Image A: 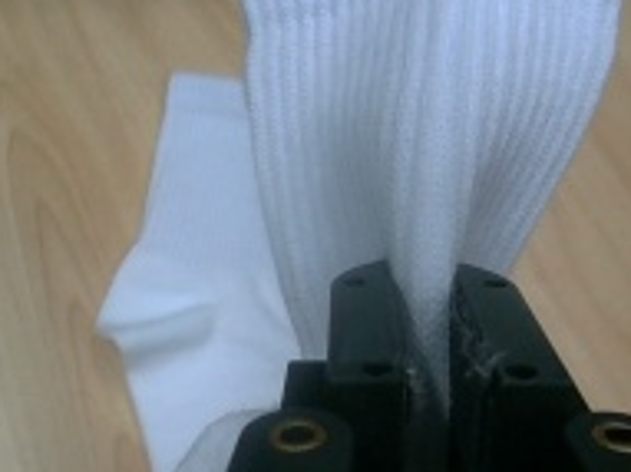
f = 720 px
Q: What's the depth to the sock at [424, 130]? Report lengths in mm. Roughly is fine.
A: 109 mm
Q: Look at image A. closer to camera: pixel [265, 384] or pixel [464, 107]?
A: pixel [464, 107]
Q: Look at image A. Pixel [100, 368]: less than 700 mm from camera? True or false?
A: true
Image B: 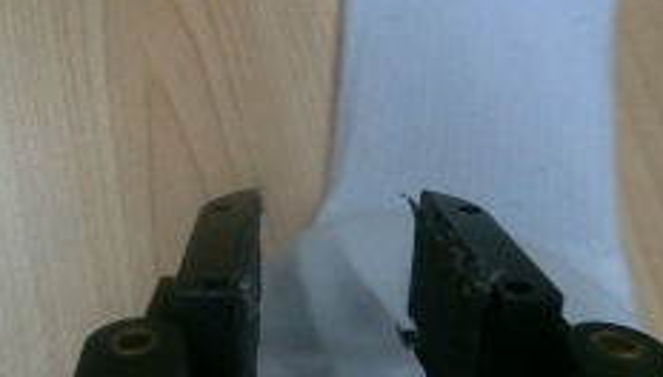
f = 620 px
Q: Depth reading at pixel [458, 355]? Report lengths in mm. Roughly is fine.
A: 81 mm
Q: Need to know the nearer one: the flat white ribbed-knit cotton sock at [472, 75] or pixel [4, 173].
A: pixel [4, 173]
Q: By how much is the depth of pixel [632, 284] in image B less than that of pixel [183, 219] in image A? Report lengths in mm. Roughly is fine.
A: 160 mm
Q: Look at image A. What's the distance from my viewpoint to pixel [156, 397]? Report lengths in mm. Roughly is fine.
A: 279 mm
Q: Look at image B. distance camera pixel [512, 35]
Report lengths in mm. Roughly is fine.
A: 165 mm
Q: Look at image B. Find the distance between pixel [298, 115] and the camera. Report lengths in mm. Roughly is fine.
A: 149 mm
